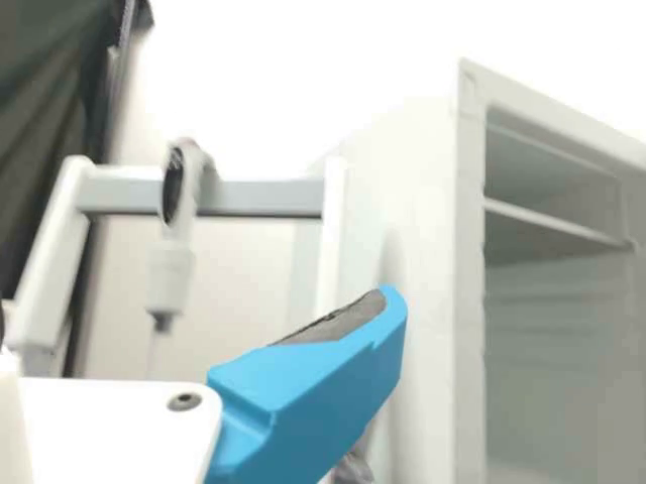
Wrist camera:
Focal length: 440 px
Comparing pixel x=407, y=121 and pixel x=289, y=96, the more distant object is pixel x=289, y=96.
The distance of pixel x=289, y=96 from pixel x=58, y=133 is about 0.69 meters.
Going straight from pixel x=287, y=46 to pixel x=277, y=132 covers 0.27 meters.
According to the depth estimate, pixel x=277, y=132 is 1.26 meters from the camera.
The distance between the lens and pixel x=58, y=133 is 1.30 meters.
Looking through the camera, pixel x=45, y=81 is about 1.28 meters away.
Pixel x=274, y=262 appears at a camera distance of 1.23 meters.
